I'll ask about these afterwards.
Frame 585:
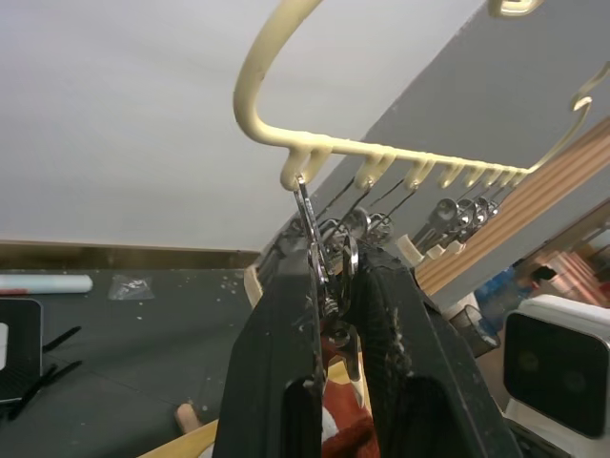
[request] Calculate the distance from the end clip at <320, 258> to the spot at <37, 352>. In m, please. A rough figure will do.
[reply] 0.95
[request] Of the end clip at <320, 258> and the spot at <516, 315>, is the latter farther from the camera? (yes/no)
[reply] yes
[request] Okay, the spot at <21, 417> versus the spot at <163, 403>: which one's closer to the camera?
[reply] spot at <21, 417>
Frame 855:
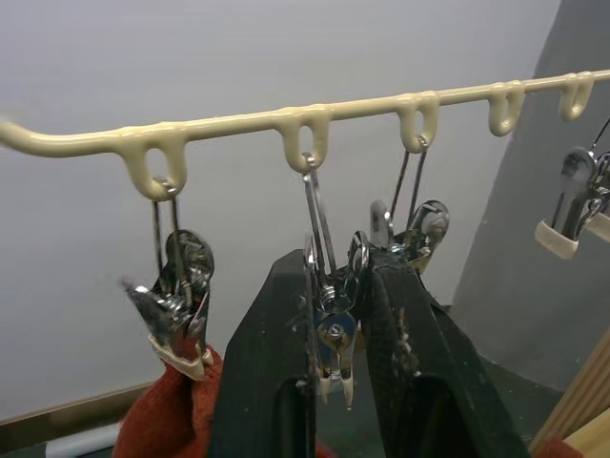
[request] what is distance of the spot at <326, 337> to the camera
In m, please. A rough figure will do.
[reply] 0.10
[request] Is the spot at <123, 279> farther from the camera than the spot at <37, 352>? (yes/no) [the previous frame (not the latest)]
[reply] yes
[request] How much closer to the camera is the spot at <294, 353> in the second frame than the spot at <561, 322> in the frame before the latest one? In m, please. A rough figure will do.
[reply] 0.09
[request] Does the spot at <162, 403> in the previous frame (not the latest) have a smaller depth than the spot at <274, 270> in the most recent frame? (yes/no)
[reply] no
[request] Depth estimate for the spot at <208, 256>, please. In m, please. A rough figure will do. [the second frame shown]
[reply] 0.12
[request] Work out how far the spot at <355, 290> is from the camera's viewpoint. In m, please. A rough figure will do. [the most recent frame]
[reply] 0.09
